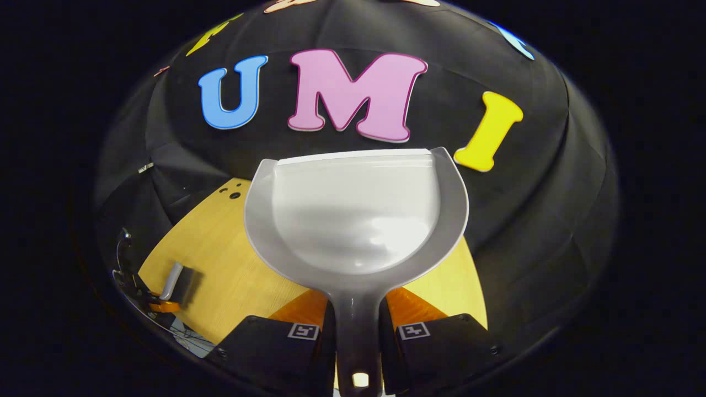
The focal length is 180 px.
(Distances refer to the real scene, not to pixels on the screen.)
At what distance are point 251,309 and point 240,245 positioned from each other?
0.525 ft

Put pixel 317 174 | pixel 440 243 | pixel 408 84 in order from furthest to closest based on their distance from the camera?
pixel 408 84, pixel 317 174, pixel 440 243

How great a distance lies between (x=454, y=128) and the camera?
1.133 ft

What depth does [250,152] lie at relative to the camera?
46.2 cm

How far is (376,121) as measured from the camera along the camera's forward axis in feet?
1.196

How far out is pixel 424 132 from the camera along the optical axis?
37.0 cm

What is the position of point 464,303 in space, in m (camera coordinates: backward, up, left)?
(-0.247, -0.230, -0.222)

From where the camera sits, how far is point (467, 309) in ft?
0.768

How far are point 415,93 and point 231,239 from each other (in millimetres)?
546

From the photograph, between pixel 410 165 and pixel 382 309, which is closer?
pixel 382 309

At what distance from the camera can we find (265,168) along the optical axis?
0.558ft

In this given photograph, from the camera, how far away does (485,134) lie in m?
0.328

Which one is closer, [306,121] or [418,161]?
[418,161]

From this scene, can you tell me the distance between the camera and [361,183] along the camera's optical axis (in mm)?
168

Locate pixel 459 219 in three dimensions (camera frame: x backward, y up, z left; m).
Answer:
(-0.127, -0.016, -0.087)

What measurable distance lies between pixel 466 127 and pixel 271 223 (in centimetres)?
46.5

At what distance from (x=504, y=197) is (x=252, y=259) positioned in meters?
0.747
